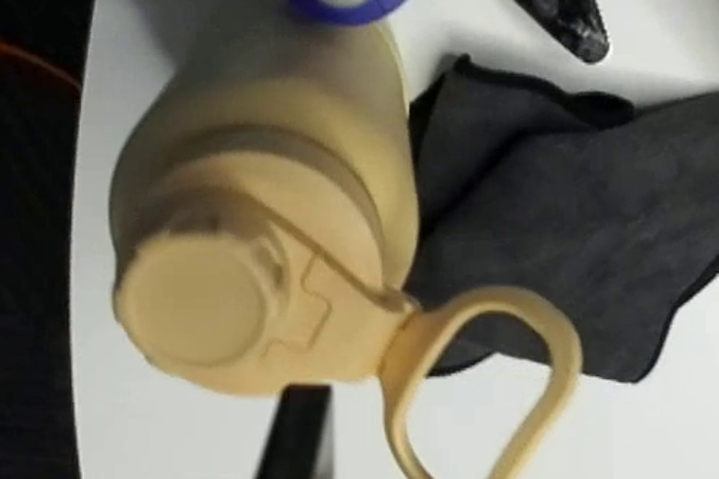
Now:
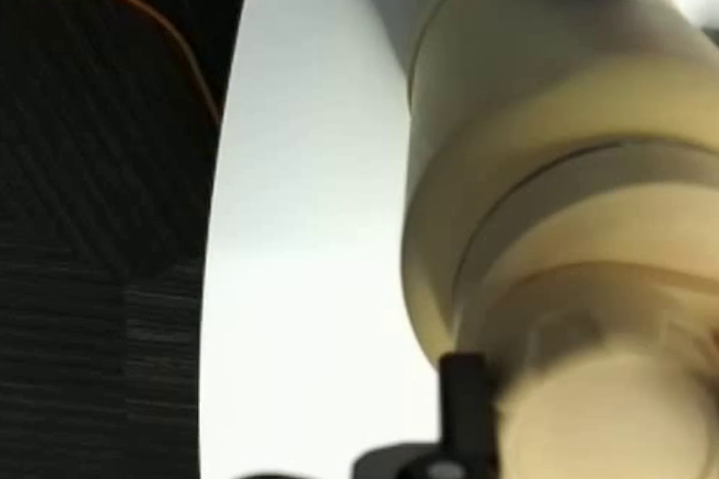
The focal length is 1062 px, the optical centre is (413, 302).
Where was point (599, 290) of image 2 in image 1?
[225, 204]
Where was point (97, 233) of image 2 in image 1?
[23, 286]
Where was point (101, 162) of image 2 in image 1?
[25, 219]
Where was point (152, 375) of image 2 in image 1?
hidden
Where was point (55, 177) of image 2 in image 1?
out of view
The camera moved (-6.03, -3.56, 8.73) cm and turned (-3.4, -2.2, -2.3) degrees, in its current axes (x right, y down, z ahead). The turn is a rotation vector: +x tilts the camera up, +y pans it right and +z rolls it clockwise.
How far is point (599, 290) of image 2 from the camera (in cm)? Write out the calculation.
Same point in image 1: (225, 204)
Lens distortion: small
With the camera's turn undone = (225, 204) rotated by (3.4, 2.2, 2.3) degrees = (271, 134)
Parallax in x = 271 - 599 = -328 px
Pixels from centre = 271 - 413 = -142 px
Depth = (focal length * move right - pixels from centre * move ahead) / parallax = (1062 * (-6.03) - (-142) * 8.73) / (-328) = (-6403.86 - (-1239.66)) / (-328) = -5164.2 / (-328) = 15.7 cm
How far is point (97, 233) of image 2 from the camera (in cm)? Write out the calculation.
Same point in image 1: (23, 286)
Lens distortion: small
With the camera's turn undone = (23, 286) rotated by (3.4, 2.2, 2.3) degrees = (70, 209)
Parallax in x = 70 - 97 = -27 px
Pixels from centre = 70 - 413 = -343 px
Depth = (focal length * move right - pixels from centre * move ahead) / parallax = (1062 * (-6.03) - (-343) * 8.73) / (-27) = (-6403.86 - (-2994.39)) / (-27) = -3409.47 / (-27) = 126.3 cm
